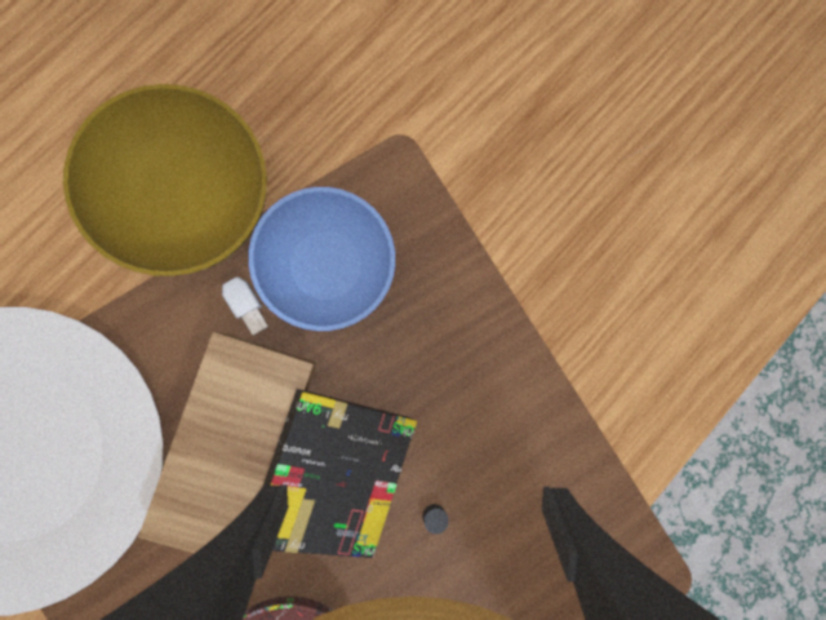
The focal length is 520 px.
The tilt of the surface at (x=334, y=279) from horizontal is 0 deg.
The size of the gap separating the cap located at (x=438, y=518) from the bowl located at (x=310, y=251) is 14.2 centimetres.
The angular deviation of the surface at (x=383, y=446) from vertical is 63 deg.
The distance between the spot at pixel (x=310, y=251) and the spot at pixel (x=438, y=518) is 20.9 centimetres.
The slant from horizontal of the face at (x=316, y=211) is 54 deg.
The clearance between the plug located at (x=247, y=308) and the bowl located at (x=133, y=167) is 1.7 centimetres.
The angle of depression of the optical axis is 83 deg.
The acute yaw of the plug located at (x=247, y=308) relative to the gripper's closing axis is 58 deg.
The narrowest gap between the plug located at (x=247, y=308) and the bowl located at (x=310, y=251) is 1.3 centimetres.
